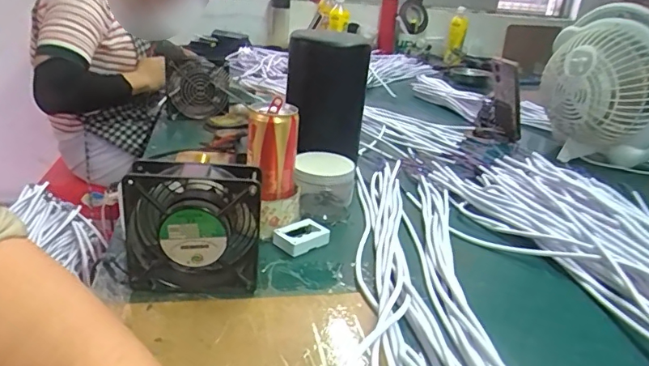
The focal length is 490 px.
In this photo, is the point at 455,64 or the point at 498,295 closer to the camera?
the point at 498,295

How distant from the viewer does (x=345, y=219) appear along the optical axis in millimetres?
635

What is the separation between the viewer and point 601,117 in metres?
0.803

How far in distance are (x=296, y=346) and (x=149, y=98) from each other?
96.6 centimetres

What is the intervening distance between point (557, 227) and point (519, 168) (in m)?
0.169

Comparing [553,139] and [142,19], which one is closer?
[553,139]

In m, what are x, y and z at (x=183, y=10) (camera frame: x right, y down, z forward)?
(-0.346, -0.421, 1.195)

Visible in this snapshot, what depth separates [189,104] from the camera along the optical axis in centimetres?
97.0

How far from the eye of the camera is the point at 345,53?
661 millimetres

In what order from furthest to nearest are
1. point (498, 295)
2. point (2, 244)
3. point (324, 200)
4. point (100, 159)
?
point (100, 159), point (324, 200), point (498, 295), point (2, 244)

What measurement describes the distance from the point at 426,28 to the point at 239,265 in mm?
1611

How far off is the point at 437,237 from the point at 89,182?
3.263 ft

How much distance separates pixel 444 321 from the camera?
0.449m

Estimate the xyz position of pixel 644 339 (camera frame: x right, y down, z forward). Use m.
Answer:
(0.281, 0.137, 0.428)

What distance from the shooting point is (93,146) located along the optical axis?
1223 mm

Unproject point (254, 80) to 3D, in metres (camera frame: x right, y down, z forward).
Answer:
(-0.186, -0.273, 1.299)

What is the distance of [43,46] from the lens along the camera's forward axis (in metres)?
0.998

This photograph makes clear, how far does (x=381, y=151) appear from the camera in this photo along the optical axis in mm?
890

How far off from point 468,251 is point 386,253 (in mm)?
122

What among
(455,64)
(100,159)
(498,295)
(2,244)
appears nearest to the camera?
(2,244)

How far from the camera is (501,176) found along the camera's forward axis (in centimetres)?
73.6

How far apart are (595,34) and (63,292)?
90.3cm

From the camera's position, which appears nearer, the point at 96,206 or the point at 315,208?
the point at 315,208
